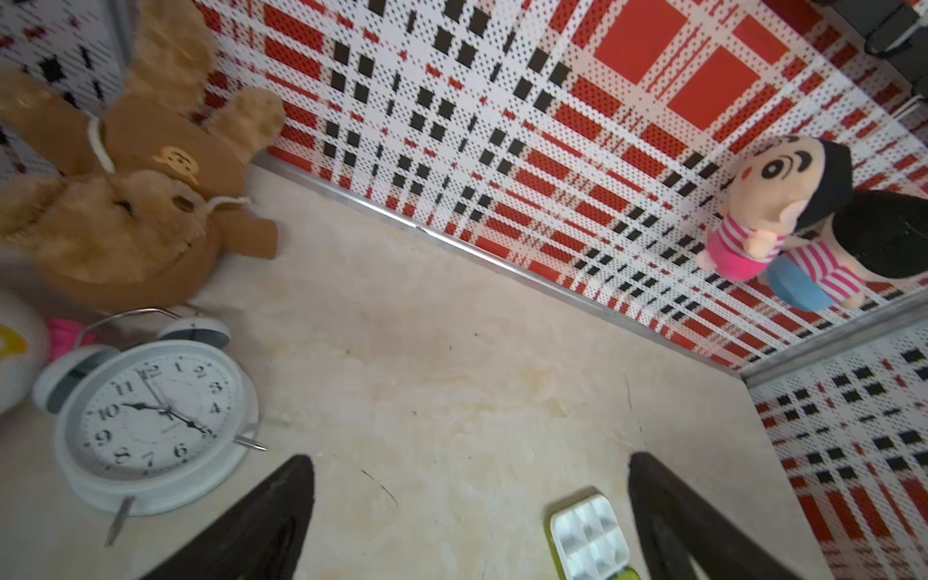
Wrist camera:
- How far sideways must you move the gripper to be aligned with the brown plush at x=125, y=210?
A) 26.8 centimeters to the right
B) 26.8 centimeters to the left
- B) 26.8 centimeters to the left
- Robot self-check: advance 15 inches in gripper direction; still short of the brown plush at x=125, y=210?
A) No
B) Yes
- A) No
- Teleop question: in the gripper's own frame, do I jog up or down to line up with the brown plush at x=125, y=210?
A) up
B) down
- A) up
